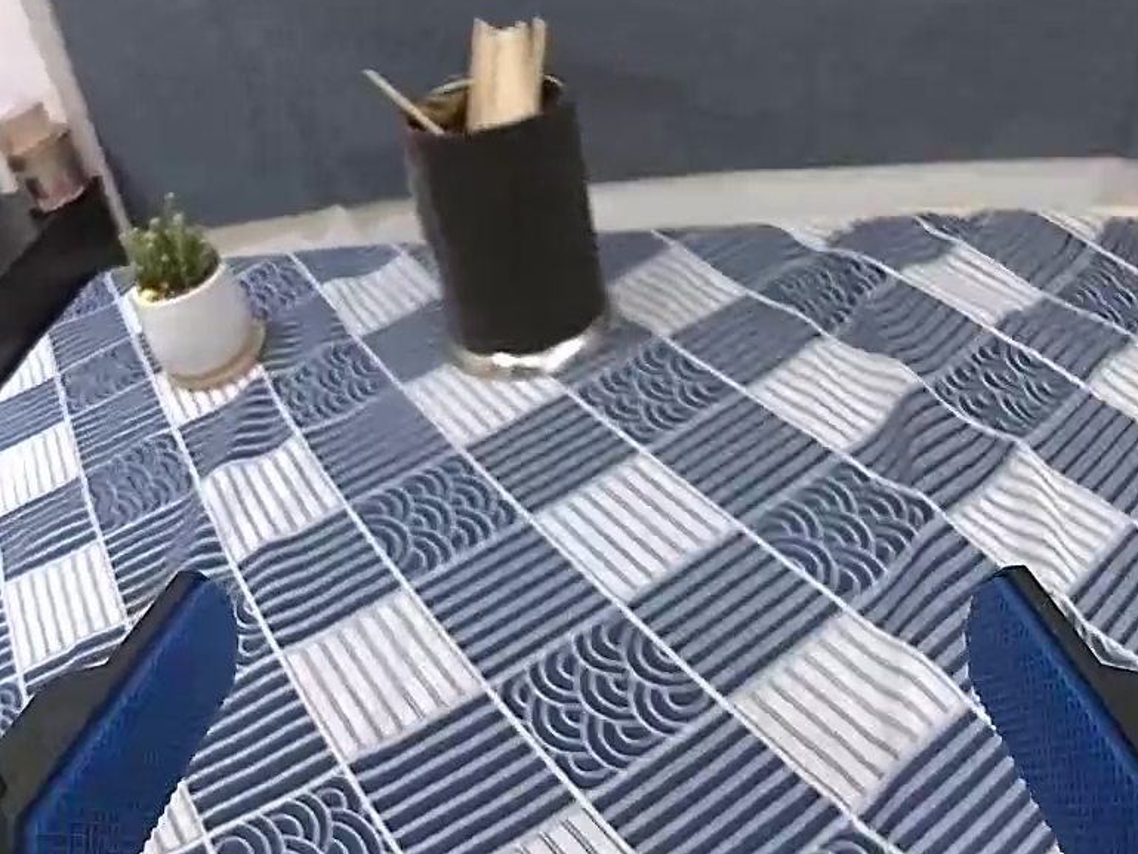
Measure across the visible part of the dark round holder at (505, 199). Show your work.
Real size ≈ 9.7 cm
Edges: (433, 249), (589, 208)
Size in pixels = √((589 − 433)² + (249 − 208)²) = 161 px
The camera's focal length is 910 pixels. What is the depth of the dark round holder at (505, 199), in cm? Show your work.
Distance from the camera = focal length × real size / size in pixels = 910 × 9.7 / 161 = 54.8 cm
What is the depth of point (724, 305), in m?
0.604
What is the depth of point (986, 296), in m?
0.568
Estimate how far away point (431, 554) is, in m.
0.459
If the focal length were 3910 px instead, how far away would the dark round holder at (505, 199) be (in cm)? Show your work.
Distance from the camera = focal length × real size / size in pixels = 3910 × 9.7 / 161 = 235.6 cm
